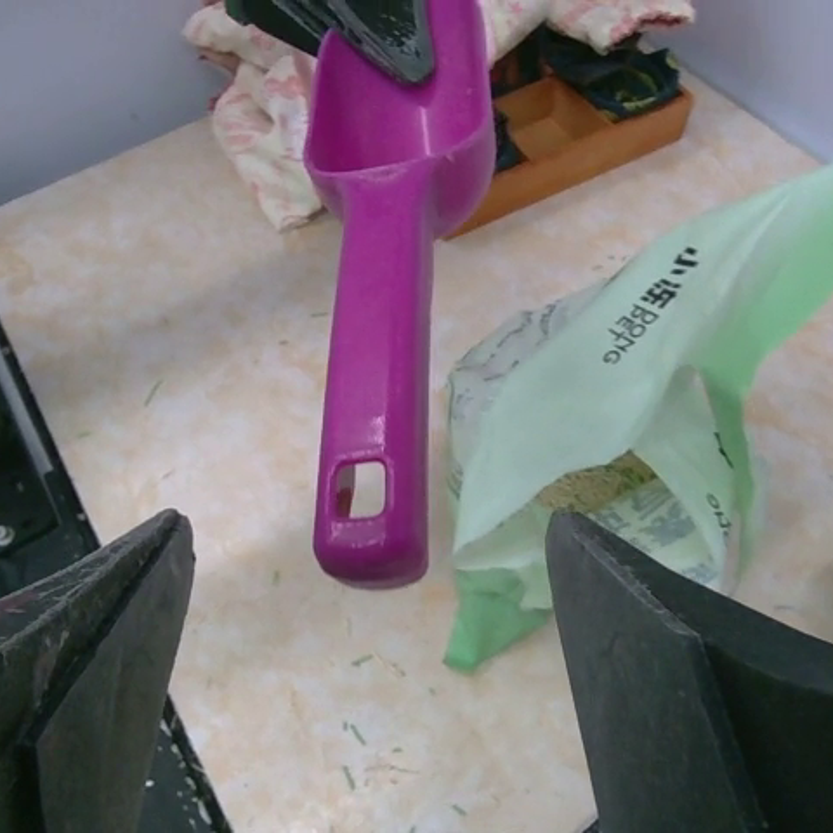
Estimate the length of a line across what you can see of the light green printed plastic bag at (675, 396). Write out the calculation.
True size ≈ 13.5 cm
Opposite edges: (611, 278), (753, 539)
Size in pixels = √((753 − 611)² + (539 − 278)²) = 297 px
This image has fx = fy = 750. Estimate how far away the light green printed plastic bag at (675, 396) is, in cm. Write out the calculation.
Distance = focal length × true size / size in pixels = 750 × 13.5 / 297 = 34.1 cm
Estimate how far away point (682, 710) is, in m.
0.085
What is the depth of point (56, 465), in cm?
56.7
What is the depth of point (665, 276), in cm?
34.6
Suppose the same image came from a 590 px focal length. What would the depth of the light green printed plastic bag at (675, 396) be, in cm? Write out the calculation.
Distance = focal length × true size / size in pixels = 590 × 13.5 / 297 = 26.8 cm
